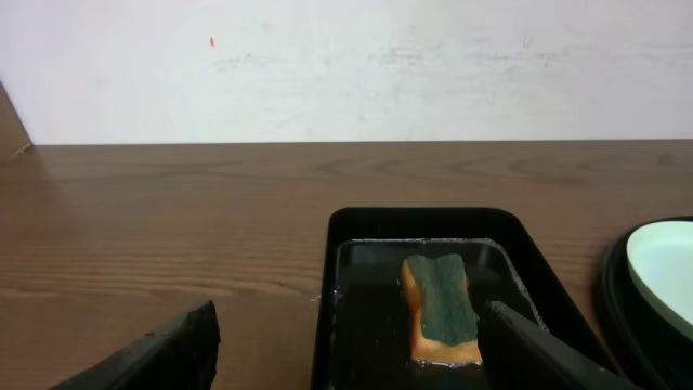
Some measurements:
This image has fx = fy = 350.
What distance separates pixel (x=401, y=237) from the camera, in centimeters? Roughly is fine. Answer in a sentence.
The depth of pixel (x=401, y=237) is 37 centimeters.

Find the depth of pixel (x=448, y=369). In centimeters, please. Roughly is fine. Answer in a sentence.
The camera is separated from pixel (x=448, y=369) by 25 centimeters.

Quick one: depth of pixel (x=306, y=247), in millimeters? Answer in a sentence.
From where the picture was taken, pixel (x=306, y=247) is about 368 millimeters away.

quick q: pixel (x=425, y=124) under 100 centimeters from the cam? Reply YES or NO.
YES

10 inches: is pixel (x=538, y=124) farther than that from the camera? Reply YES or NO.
YES

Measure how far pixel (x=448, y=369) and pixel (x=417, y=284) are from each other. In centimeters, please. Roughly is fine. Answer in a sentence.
The Euclidean distance from pixel (x=448, y=369) to pixel (x=417, y=284) measures 7 centimeters.

